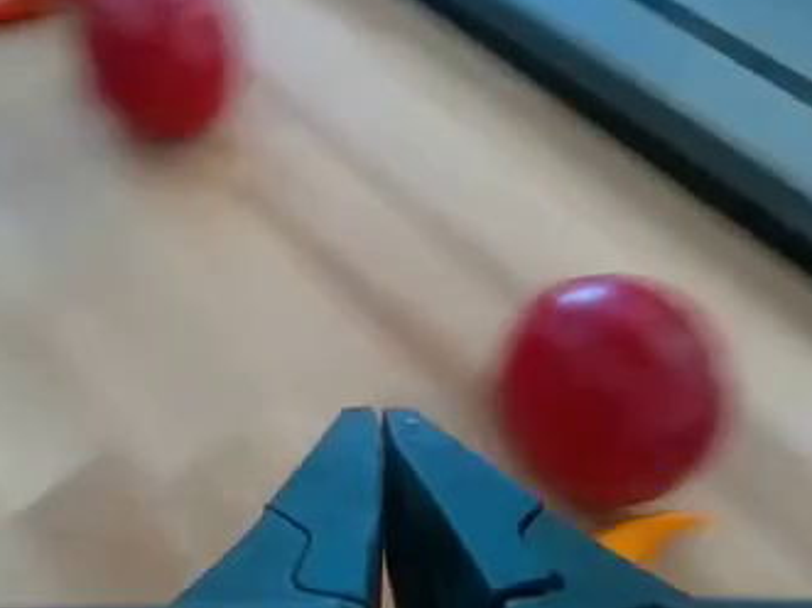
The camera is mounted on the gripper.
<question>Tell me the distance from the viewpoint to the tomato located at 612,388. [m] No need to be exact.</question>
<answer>The tomato located at 612,388 sits about 0.22m away.</answer>
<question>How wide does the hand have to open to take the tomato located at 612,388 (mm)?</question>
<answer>Around 63mm across.</answer>
